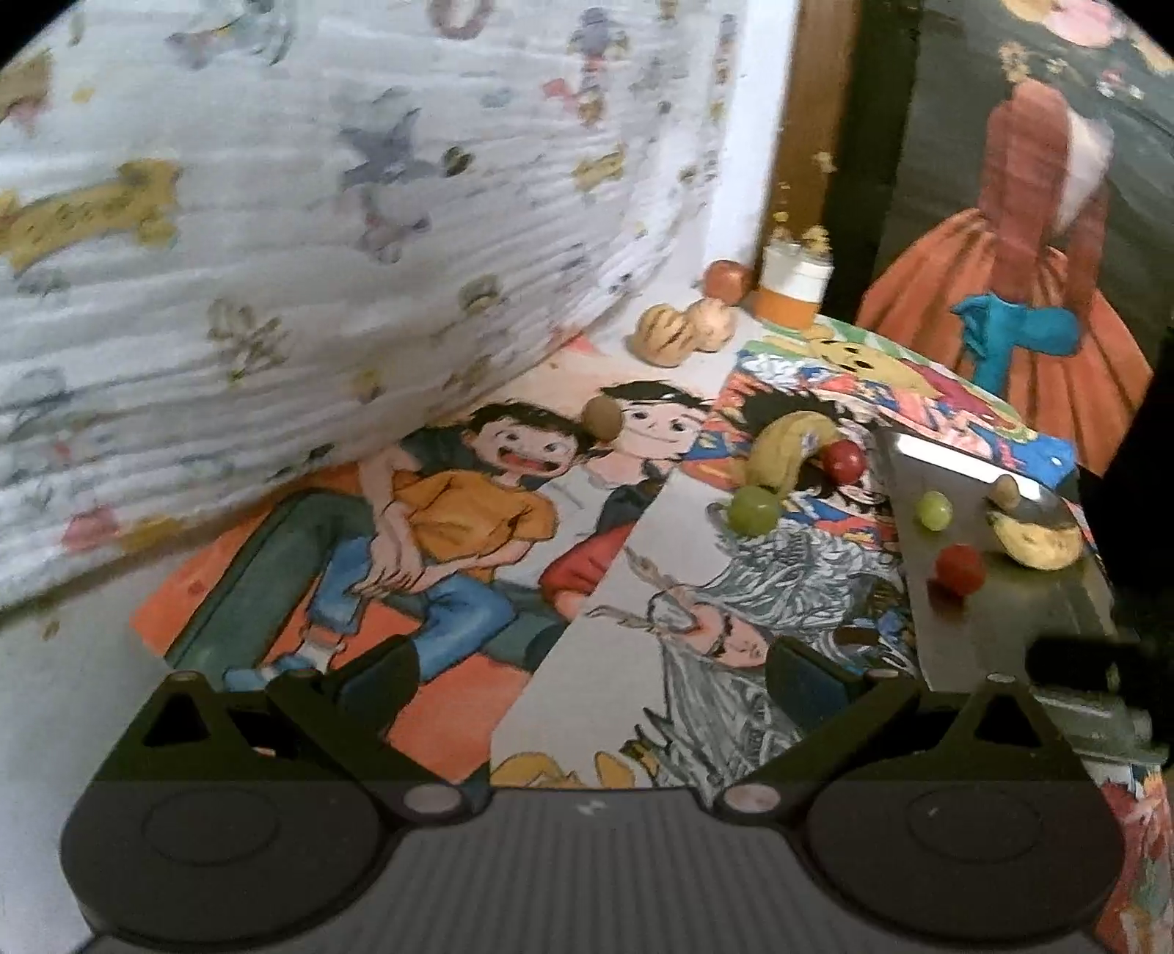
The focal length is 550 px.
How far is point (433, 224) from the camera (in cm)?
20.9
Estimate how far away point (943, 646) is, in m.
0.225
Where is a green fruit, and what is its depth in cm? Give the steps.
Position in the image: (752, 514)
Edge pixels: (742, 536), (764, 488)
Size in the image = √((764 − 742)² + (536 − 488)²) = 53 px
Real size ≈ 2.7 cm
Depth = focal length × real size / size in the image = 550 × 2.7 / 53 = 28.0 cm
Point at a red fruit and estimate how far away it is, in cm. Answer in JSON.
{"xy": [960, 568], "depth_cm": 24.7}
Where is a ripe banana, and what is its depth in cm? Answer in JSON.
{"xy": [797, 435], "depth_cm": 31.2}
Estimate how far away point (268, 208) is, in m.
0.139
